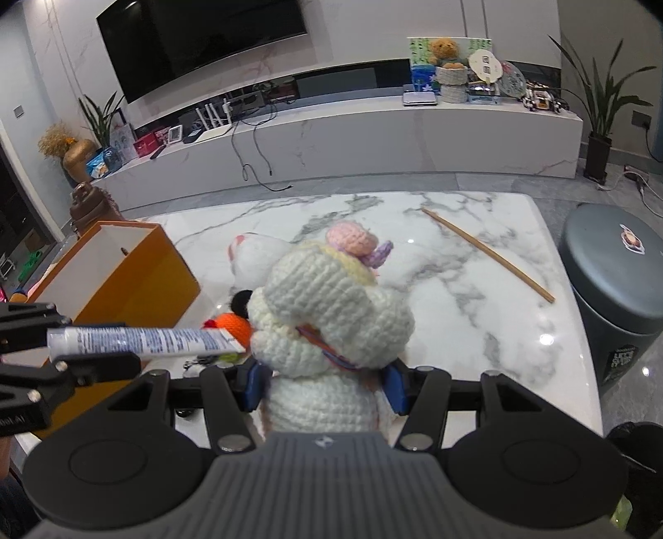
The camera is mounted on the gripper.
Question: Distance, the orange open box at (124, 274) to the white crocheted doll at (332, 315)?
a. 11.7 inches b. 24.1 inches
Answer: a. 11.7 inches

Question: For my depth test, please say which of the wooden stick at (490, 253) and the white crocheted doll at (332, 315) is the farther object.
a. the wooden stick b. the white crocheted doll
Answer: a. the wooden stick

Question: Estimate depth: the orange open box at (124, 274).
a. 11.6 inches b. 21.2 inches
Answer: a. 11.6 inches

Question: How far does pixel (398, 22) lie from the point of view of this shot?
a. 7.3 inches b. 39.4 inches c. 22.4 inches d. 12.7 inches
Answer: b. 39.4 inches

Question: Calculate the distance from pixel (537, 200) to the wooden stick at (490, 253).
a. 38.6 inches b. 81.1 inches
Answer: a. 38.6 inches

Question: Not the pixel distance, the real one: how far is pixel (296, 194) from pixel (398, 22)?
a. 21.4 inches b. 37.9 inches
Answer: b. 37.9 inches

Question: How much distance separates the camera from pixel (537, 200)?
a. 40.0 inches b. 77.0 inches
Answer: a. 40.0 inches

